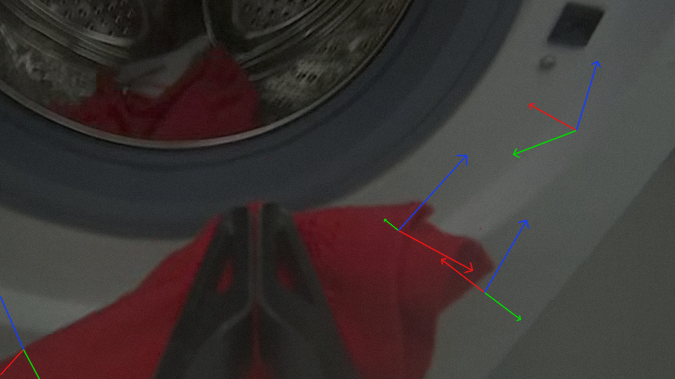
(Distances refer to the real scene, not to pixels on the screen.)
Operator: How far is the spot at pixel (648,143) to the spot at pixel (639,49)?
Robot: 6.6 centimeters
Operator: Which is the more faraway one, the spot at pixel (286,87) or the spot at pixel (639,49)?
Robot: the spot at pixel (286,87)
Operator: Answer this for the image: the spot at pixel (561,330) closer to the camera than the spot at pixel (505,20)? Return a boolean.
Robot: false
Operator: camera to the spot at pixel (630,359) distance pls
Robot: 81.2 centimeters
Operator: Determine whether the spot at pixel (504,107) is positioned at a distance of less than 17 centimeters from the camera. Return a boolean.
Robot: false
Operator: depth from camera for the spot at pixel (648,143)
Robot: 34.4 centimeters
